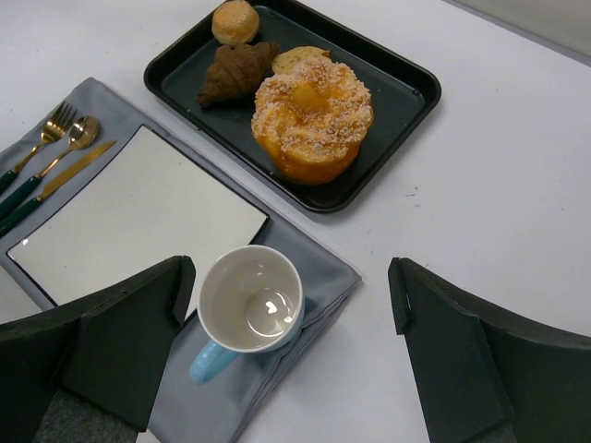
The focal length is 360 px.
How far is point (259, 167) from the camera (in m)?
0.425
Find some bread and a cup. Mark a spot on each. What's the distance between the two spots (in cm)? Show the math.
Bread: pixel (235, 25), depth ≈ 48.9 cm
Cup: pixel (251, 295), depth ≈ 35.4 cm
Gap in the image plane ≈ 34.1 cm
Depth gap = 48.9 - 35.4 = 13.5 cm
Straight-line distance = √(gap in the image plane² + depth gap²) = √(34.1² + 13.5²) = 36.7 cm
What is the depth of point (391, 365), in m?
0.345
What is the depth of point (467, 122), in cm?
44.4
